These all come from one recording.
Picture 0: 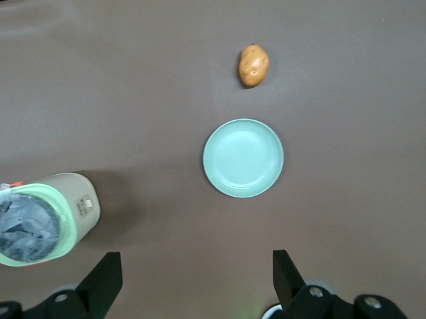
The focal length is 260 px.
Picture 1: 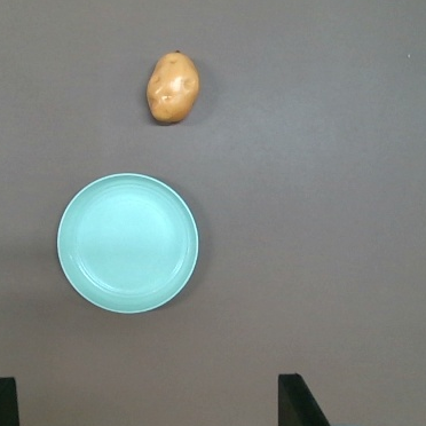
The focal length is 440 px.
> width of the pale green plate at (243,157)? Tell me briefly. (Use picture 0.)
The width of the pale green plate at (243,157) is 7.9 inches.
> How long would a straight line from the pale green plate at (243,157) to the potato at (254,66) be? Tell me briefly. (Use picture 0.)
Going straight from the pale green plate at (243,157) to the potato at (254,66) covers 8.7 inches.
